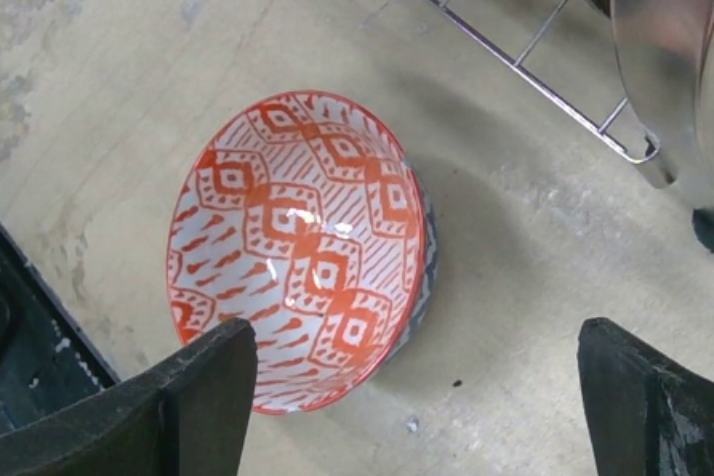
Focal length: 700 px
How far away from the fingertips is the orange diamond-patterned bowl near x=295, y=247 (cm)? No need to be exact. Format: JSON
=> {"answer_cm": 16}
